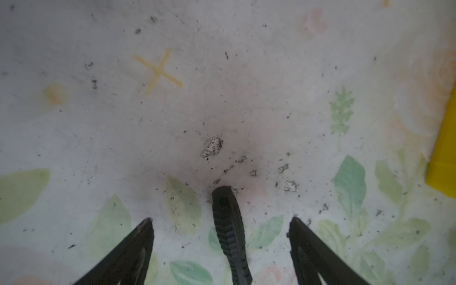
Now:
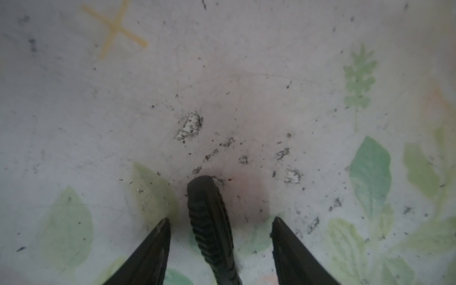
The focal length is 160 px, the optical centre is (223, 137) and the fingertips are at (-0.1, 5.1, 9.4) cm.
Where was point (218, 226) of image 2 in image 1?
[236, 226]
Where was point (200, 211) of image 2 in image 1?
[223, 214]
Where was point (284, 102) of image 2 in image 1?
[285, 129]
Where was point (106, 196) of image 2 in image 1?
[144, 202]
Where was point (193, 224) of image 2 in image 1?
[217, 224]
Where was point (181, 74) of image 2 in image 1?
[207, 107]
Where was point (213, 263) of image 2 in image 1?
[230, 255]
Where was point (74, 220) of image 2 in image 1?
[117, 221]
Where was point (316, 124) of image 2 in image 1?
[309, 145]
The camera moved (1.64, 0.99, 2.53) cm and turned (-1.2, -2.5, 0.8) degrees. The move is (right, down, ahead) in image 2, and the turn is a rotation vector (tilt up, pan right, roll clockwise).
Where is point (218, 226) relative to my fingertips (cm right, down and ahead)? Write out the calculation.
Match in image 1: (236, 226)
Lens distortion: small
Corrected for the turn = (236, 226) rotated by (1.2, 2.5, -0.8) degrees = (244, 222)
Disparity in x = 244 - 218 = 26 px
Pixels from centre = 244 - 223 = 21 px
Depth = (focal length · move right - pixels from centre · move ahead) / disparity = (160 · 1.64 - 21 · 2.53) / 26 = (262.4 - 53.13) / 26 = 209.27 / 26 = 8.0 cm
Right of the camera ≈ -0.2 cm
Down from the camera ≈ 4.2 cm
From the fingertips = (right, down, depth) - fingertips = (-0.2, 4.2, 8.0) - (-0.1, 5.1, 9.4) = (-0.1, -0.9, -1.4) cm
Between the fingers? maybe
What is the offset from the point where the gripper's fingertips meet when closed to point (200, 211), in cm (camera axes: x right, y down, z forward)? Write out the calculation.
Match in image 1: (223, 214)
Lens distortion: small
Corrected for the turn = (223, 214) rotated by (1.2, 2.5, -0.8) degrees = (231, 210)
Disparity in x = 231 - 200 = 31 px
Pixels from centre = 231 - 223 = 8 px
Depth = (focal length · move right - pixels from centre · move ahead) / disparity = (160 · 1.64 - 8 · 2.53) / 31 = (262.4 - 20.24) / 31 = 242.16 / 31 = 7.8 cm
Right of the camera ≈ -1.1 cm
Down from the camera ≈ 3.4 cm
From the fingertips = (right, down, depth) - fingertips = (-1.1, 3.4, 7.8) - (-0.1, 5.1, 9.4) = (-1.0, -1.7, -1.6) cm
Between the fingers? no
